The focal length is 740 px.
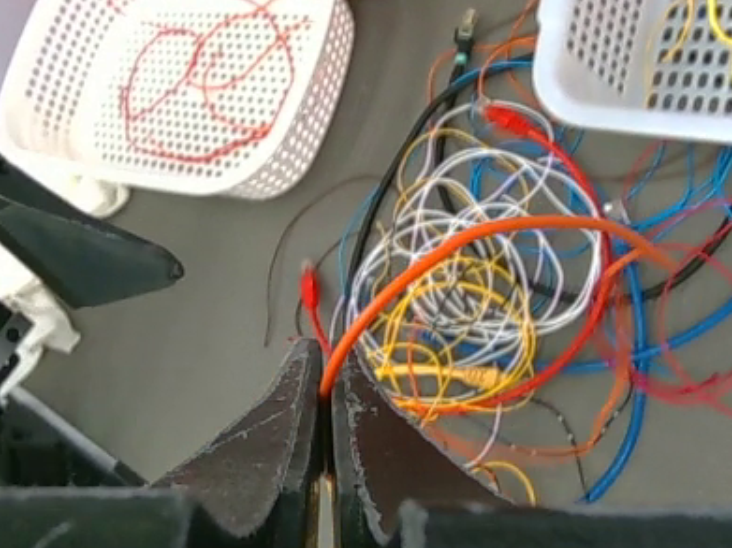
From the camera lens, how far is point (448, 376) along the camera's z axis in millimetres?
502

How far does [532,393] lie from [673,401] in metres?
0.085

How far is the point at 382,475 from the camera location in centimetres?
8.0

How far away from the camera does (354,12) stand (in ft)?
2.113

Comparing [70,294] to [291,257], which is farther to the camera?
[291,257]

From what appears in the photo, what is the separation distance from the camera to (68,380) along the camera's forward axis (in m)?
0.680

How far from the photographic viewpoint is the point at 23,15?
783 millimetres

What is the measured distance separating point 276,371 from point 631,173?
0.302m

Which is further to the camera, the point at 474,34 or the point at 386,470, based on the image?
the point at 474,34

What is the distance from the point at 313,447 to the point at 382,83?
552 mm

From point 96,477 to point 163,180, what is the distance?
0.263 metres

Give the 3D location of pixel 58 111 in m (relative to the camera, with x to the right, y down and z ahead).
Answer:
(-0.318, -0.169, 0.744)

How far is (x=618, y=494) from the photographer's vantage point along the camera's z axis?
1.486 ft

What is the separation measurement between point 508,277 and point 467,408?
95 mm

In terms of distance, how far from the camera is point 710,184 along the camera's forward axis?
1.557 ft

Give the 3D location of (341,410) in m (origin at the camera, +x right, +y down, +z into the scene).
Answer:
(-0.003, 0.019, 0.103)

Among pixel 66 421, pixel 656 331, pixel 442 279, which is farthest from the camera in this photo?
pixel 66 421

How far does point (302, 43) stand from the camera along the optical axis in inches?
25.82

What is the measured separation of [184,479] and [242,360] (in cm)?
53.0

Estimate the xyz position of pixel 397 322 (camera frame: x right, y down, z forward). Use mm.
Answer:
(22, 35, 529)

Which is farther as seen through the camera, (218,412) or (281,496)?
(218,412)

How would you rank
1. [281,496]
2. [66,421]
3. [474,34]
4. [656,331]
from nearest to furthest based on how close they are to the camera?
1. [281,496]
2. [656,331]
3. [474,34]
4. [66,421]

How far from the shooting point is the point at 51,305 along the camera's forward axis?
2.286ft
